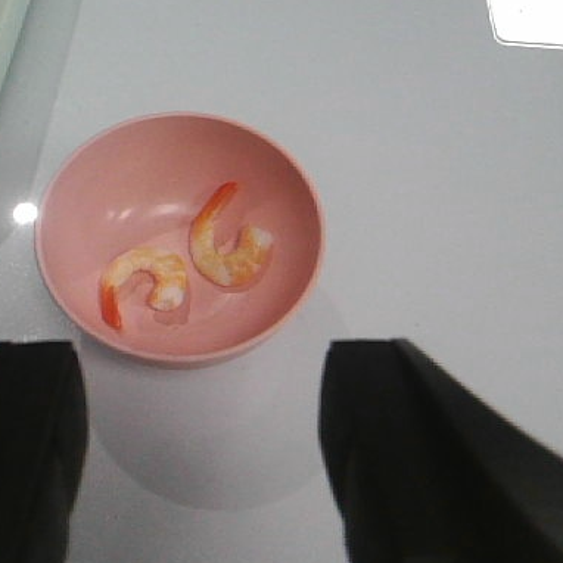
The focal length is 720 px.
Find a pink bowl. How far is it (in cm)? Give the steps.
Pixel: (128, 190)
Opposite edges: (86, 330), (272, 143)
Apparent span = sqrt((272 - 86)**2 + (330 - 143)**2) = 264 px
Real span ~ 12.5 cm
Distance = focal length * real span / apparent span = 720 * 12.5 / 264 = 34.1 cm
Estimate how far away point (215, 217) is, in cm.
37.7
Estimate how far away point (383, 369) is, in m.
0.101
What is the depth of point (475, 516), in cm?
7.7
